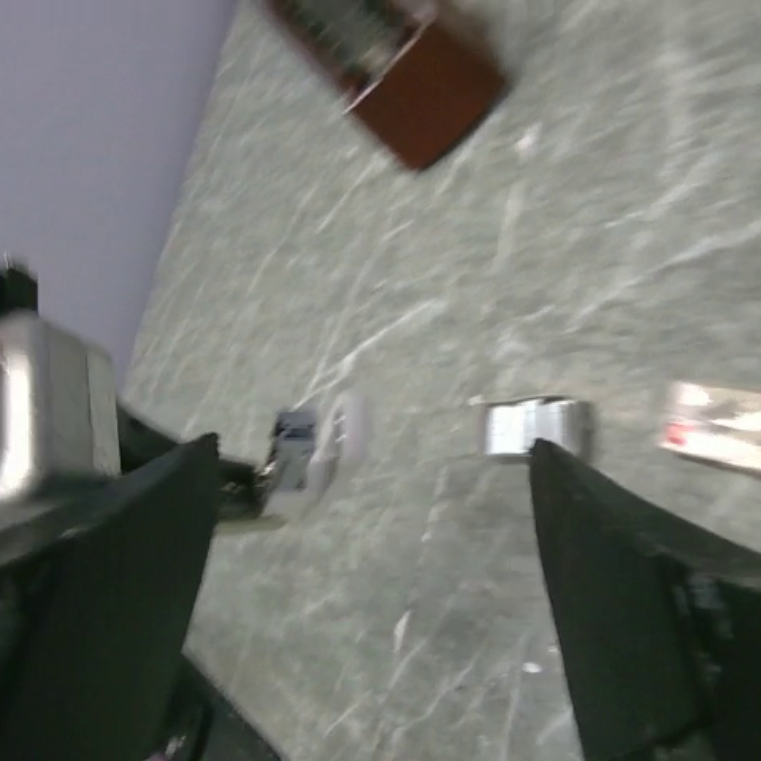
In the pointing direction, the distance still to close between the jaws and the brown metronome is 30.5 centimeters.
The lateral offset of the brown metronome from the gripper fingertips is 1.7 centimeters to the right.
